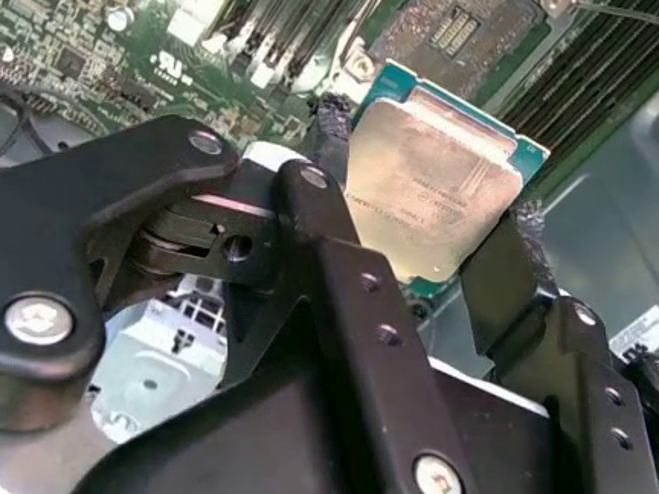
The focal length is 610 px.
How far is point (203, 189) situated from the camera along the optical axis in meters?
0.100

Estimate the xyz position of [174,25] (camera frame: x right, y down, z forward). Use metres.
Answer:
(-0.067, -0.097, 0.265)

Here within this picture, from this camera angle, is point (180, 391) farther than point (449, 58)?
Yes

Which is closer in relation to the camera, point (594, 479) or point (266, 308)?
point (594, 479)

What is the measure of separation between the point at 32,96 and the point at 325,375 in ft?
0.889

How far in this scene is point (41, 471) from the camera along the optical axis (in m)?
0.061

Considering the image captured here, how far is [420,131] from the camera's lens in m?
0.134

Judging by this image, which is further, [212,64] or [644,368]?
[212,64]

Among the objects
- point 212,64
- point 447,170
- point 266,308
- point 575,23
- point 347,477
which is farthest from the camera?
point 212,64

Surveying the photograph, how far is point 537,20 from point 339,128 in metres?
0.154

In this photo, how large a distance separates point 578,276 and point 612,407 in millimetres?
174

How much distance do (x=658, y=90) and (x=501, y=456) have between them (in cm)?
24.3

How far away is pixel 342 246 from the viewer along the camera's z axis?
9.2 centimetres

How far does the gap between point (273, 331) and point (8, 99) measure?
0.254 metres

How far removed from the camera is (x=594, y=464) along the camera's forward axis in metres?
0.075

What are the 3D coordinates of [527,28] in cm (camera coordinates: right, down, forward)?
(8.3, -9.2, 24.7)

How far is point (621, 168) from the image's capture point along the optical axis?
259 mm

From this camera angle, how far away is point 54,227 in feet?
0.245

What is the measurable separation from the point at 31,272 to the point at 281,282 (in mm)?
38

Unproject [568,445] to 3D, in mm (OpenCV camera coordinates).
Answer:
(33, 28, 82)

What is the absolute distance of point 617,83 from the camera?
259 millimetres

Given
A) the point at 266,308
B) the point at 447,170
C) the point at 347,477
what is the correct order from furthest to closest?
the point at 447,170 → the point at 266,308 → the point at 347,477

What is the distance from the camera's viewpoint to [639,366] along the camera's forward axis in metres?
0.109
